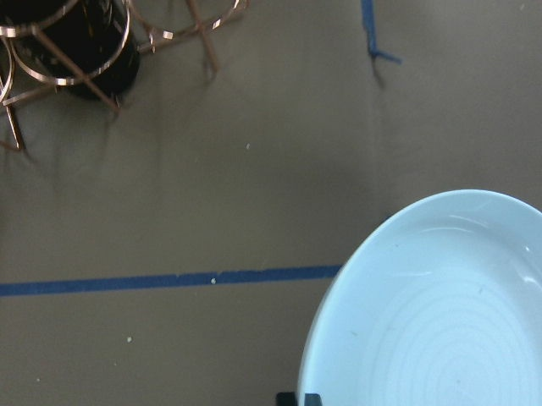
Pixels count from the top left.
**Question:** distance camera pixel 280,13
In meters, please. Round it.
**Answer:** 0.34 meters

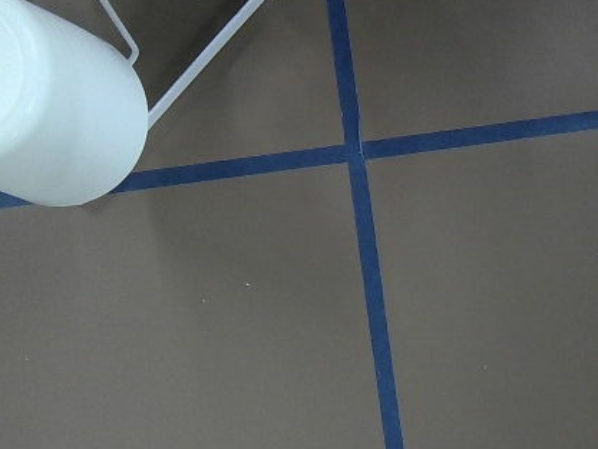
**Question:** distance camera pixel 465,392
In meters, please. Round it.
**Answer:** 0.35 meters

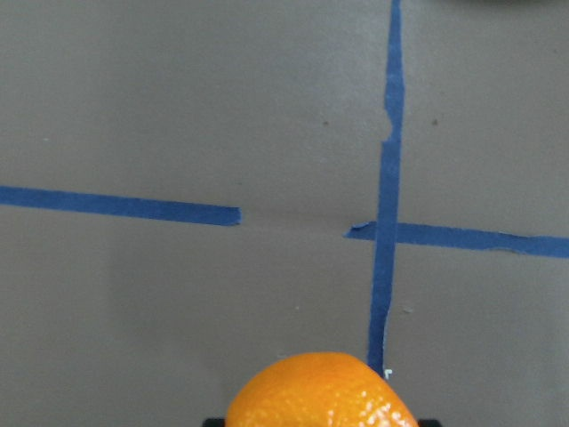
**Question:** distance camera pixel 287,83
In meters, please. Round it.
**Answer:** 0.21 meters

